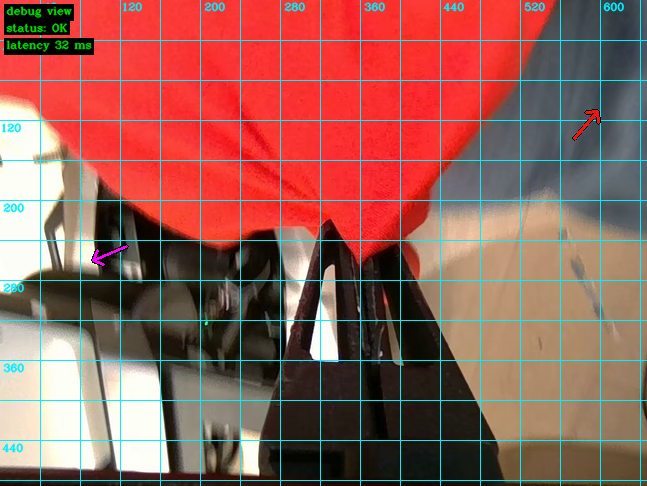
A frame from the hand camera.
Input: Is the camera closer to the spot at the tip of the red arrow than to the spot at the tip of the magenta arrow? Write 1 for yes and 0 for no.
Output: 1
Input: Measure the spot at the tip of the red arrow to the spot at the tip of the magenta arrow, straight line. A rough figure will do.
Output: 0.73 metres
